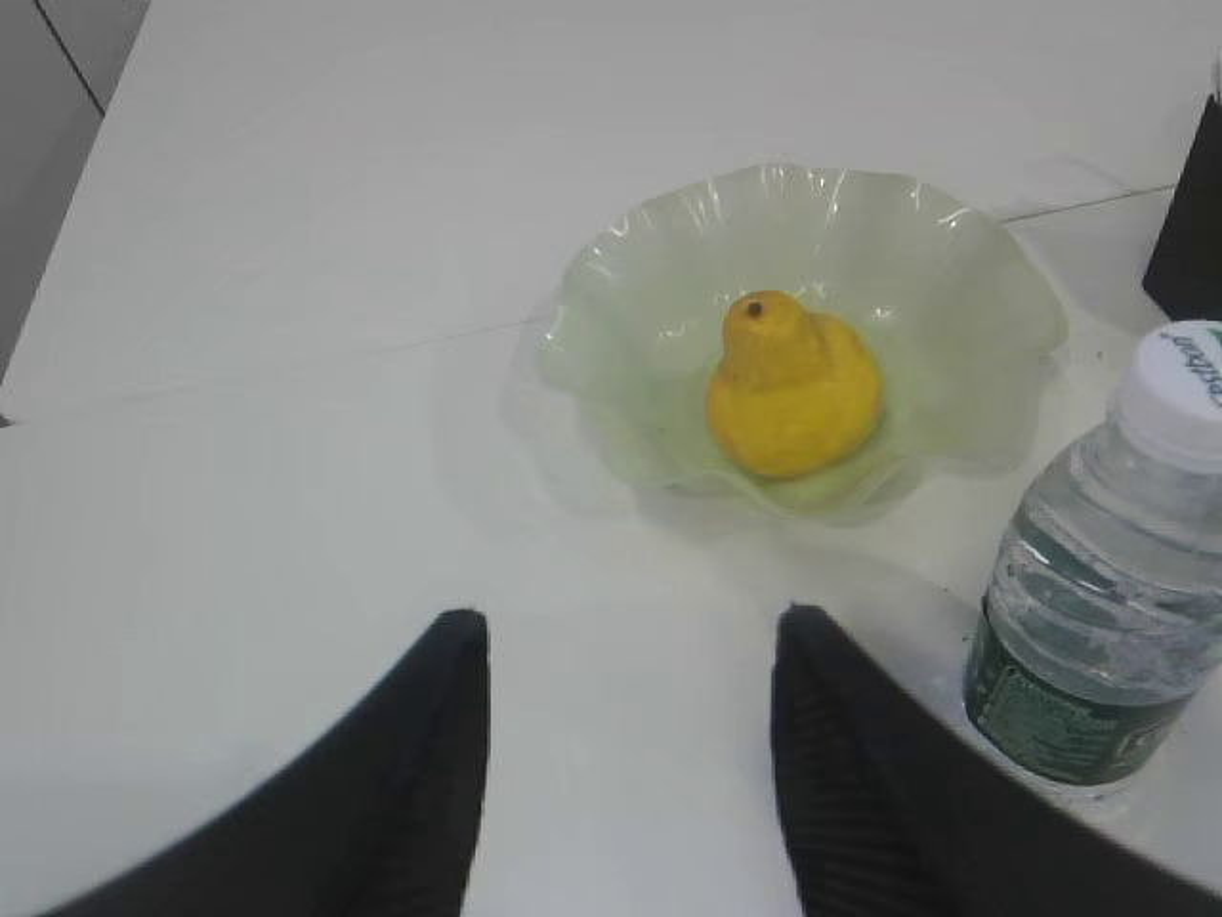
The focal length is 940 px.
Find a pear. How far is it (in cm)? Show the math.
Pixel: (795, 388)
Edge pixels: (714, 371), (882, 409)
Apparent size = sqrt((882 - 714)^2 + (409 - 371)^2) = 172 px
Real size ≈ 7.1 cm
Depth = focal length * real size / apparent size = 940 * 7.1 / 172 = 38.8 cm
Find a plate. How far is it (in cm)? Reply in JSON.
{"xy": [632, 287], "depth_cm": 46.6}
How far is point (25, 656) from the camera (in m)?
0.409
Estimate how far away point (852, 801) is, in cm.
8.8
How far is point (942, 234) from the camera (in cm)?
44.8
